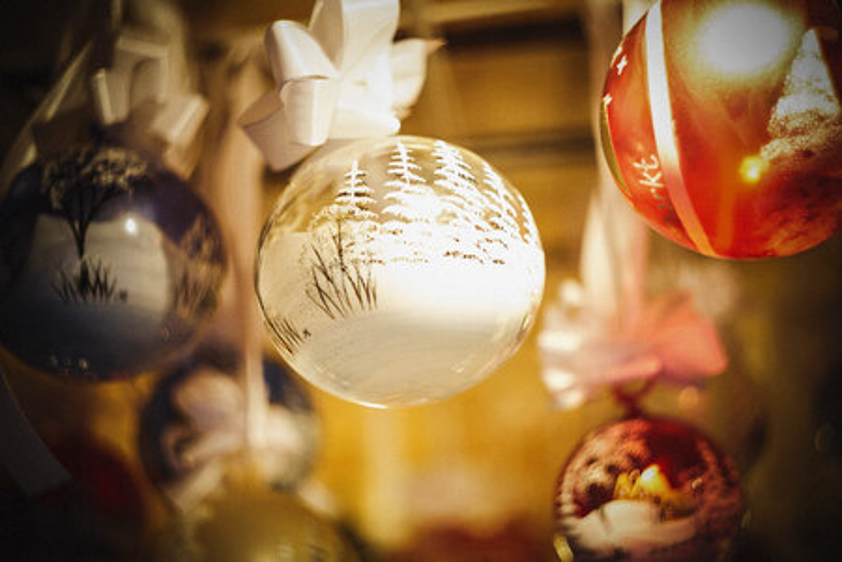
<question>Tell me if the glass ball ornament at (x=399, y=272) would slide into a 10cm opening without touching the sides.
[a] Yes
[b] No</question>
<answer>a</answer>
